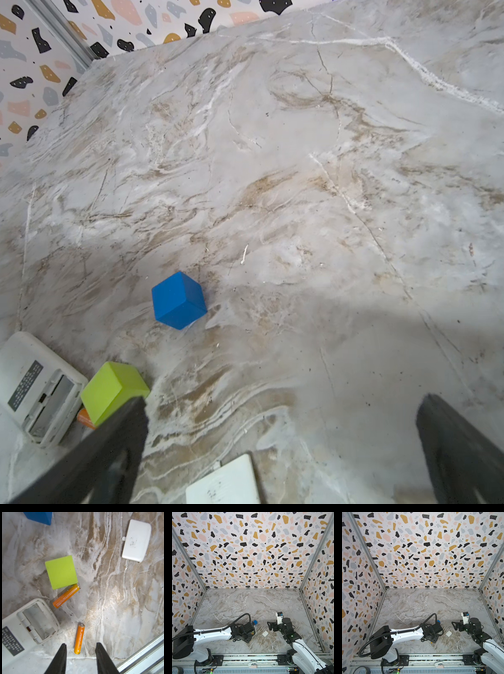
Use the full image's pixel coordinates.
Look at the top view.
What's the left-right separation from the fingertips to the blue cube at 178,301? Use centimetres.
left: 8.1 centimetres

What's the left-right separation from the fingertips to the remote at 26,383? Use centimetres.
left: 22.9 centimetres

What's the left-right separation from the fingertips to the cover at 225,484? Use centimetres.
left: 3.5 centimetres

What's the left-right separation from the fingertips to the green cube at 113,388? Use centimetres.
left: 12.2 centimetres

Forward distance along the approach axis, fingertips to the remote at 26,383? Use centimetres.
11.8 centimetres

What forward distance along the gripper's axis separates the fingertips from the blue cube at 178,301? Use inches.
4.8 inches

